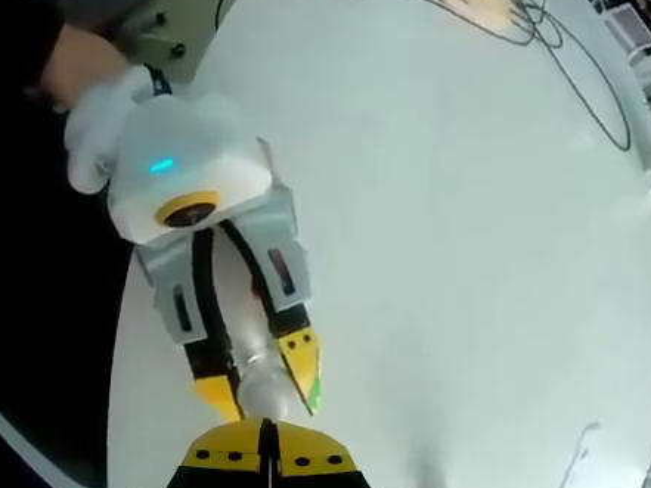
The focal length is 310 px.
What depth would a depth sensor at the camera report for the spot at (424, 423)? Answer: Approximately 229 mm.
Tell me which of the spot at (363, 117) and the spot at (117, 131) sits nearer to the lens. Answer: The spot at (117, 131).
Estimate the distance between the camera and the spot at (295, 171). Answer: About 247 mm.
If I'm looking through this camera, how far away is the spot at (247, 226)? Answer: It's roughly 164 mm from the lens.
